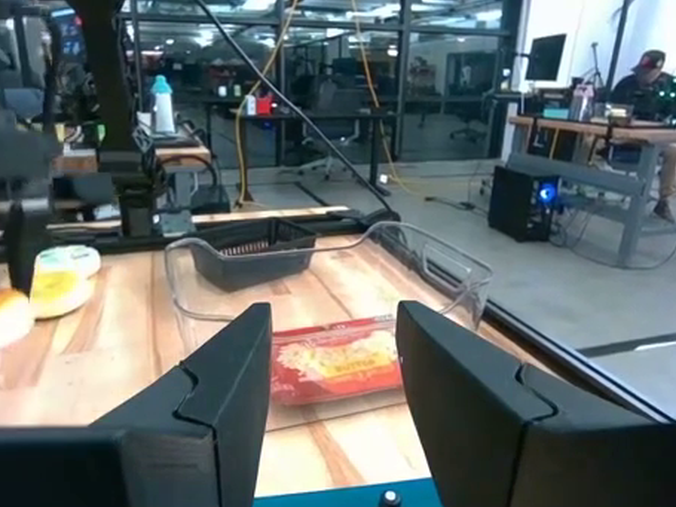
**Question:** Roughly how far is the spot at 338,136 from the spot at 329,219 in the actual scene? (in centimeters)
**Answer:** Approx. 413.6 cm.

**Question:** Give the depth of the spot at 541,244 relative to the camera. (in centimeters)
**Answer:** Approx. 345.7 cm.

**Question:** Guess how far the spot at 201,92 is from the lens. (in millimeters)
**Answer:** Approx. 4220 mm.

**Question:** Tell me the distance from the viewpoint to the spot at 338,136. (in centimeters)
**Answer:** Approx. 483.1 cm.

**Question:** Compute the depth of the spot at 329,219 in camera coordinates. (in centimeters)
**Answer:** Approx. 84.6 cm.

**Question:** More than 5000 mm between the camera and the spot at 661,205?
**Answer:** No.

